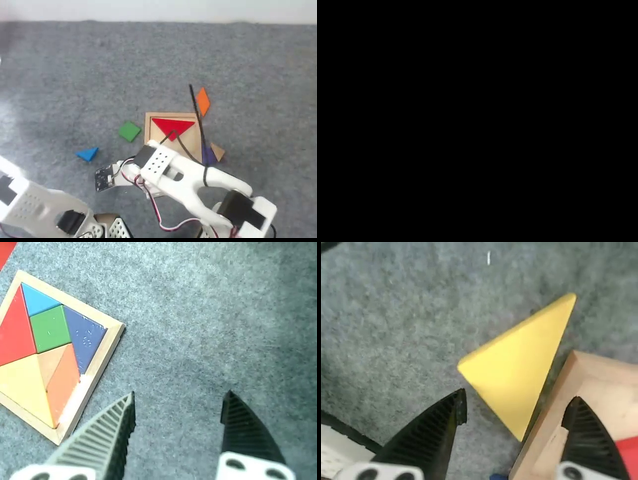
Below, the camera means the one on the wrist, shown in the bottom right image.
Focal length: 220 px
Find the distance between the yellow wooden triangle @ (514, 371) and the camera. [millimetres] 134
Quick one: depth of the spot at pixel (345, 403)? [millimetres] 163
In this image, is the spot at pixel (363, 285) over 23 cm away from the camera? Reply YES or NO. NO
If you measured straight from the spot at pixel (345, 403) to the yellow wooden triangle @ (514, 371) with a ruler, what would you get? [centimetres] 12
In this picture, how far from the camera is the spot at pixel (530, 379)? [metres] 0.14
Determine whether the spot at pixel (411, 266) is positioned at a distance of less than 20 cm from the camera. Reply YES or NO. YES
